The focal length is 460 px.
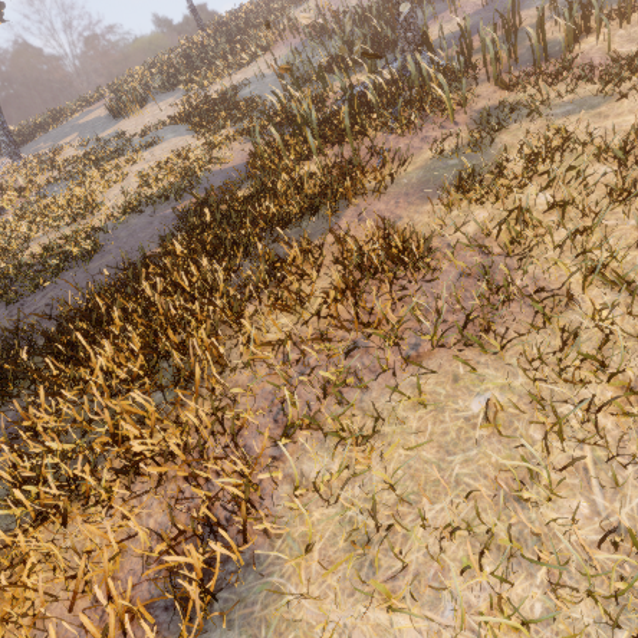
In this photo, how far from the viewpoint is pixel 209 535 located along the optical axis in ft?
13.0

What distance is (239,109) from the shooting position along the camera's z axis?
16058mm

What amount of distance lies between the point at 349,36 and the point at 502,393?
58.8 feet

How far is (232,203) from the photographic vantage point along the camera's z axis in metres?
9.03

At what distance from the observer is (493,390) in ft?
12.8

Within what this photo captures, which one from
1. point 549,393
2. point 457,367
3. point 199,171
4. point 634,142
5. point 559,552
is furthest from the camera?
point 199,171

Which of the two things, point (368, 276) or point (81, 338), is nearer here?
point (368, 276)

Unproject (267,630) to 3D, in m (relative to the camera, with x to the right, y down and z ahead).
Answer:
(-0.34, 2.14, 3.35)

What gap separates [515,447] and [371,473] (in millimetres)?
1148

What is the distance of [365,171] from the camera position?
27.3 ft

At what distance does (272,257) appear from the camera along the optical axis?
6336 millimetres

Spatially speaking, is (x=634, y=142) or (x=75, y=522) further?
(x=634, y=142)

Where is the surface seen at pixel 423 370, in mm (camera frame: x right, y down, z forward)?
(999, 472, 4326)

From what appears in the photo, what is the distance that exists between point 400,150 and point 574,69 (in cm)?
402

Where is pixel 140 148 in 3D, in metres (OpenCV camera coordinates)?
(-6.68, -6.47, 17.51)

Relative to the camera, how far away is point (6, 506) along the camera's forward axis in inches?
198

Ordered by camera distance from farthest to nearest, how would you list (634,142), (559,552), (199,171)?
(199,171)
(634,142)
(559,552)

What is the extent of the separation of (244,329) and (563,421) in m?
3.64

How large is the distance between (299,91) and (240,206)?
6.22m

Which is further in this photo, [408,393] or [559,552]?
[408,393]

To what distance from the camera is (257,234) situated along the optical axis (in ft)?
24.7

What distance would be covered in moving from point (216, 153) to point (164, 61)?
24932 mm

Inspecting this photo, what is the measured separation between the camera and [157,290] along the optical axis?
7541mm
